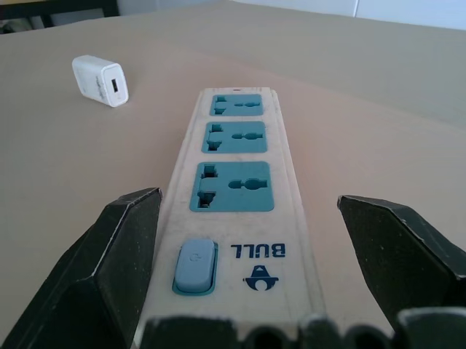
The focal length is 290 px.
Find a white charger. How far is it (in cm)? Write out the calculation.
Pixel: (102, 81)
Edges: (73, 72), (127, 89)
Size in the image = √((127 - 73)² + (89 - 72)²) = 57 px
Actual size ≈ 5.5 cm
Distance = focal length × actual size / size in the image = 290 × 5.5 / 57 = 28.0 cm
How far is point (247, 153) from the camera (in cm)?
14.0
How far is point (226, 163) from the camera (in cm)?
13.2
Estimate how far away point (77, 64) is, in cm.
27.4
